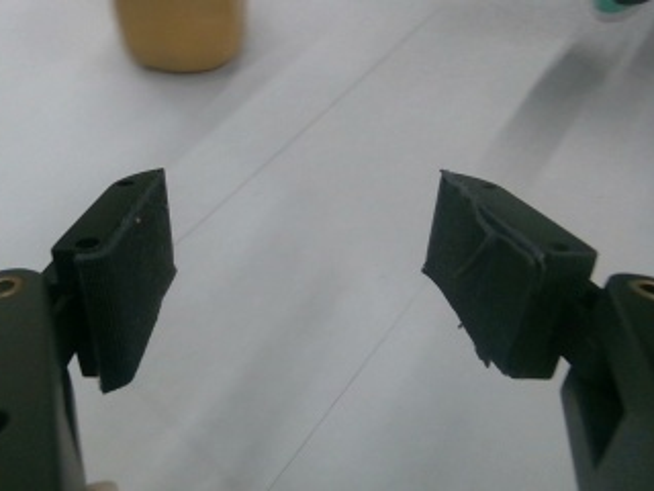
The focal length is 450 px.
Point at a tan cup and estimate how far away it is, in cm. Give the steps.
Pixel: (182, 33)
Opposite edges: (125, 35), (242, 35)
Apparent span = 242 - 125 = 117 px
Physical span ≈ 5.9 cm
Distance from the camera = focal length · physical span / apparent span = 450 · 5.9 / 117 = 22.7 cm
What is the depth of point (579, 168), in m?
0.22
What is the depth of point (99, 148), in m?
0.22
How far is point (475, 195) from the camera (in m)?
0.10
